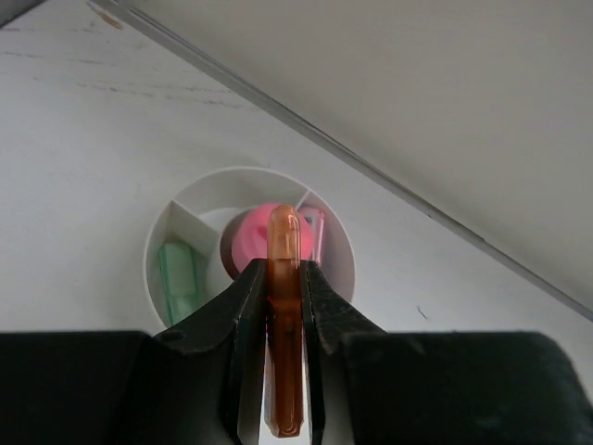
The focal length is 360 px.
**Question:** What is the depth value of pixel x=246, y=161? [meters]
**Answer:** 0.391 meters

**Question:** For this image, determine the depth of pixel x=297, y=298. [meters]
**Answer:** 0.123 meters

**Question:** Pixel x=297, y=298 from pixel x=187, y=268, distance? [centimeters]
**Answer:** 15.1 centimeters

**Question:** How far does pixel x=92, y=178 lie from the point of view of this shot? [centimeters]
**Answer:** 32.9 centimeters

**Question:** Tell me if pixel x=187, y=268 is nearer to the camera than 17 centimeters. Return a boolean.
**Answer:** False

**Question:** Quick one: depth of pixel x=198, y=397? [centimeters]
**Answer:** 5.4 centimeters

